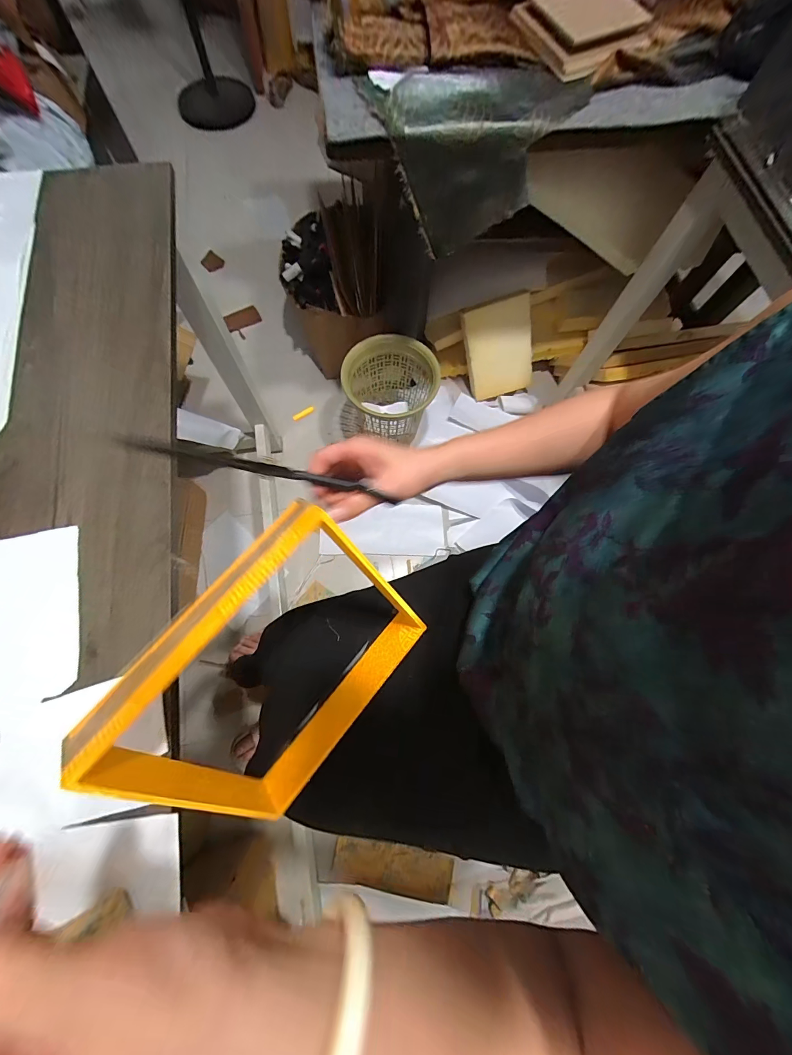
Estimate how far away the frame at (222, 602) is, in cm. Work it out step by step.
Edge pixels: (323, 510), (64, 790)
Physical size ~ 34.3 cm
Apparent size = sqrt((323 - 64)**2 + (790 - 510)**2) = 381 px
Focal length ~ 370 px
Distance from the camera = focal length * physical size / apparent size = 370 * 34.3 / 381 = 33.3 cm
